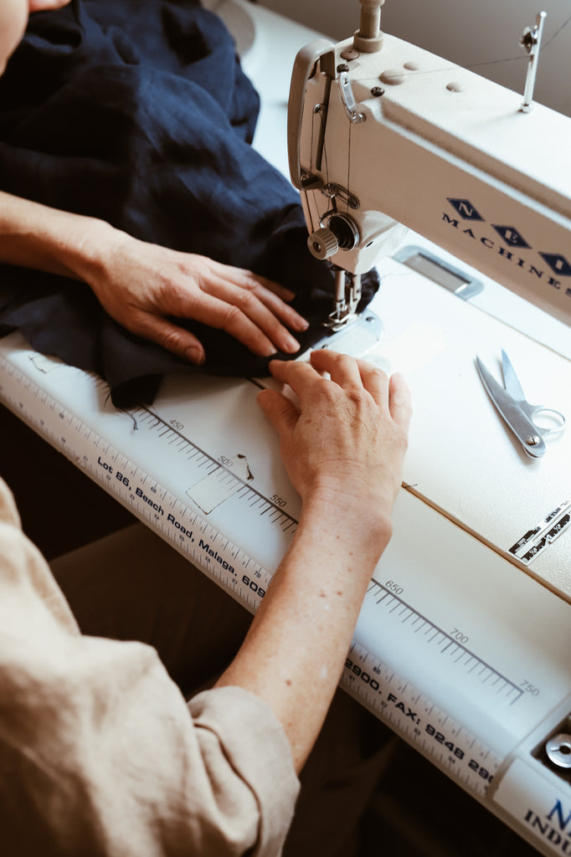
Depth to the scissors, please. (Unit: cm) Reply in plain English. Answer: The camera sees the scissors at a depth of 87.0 centimetres.
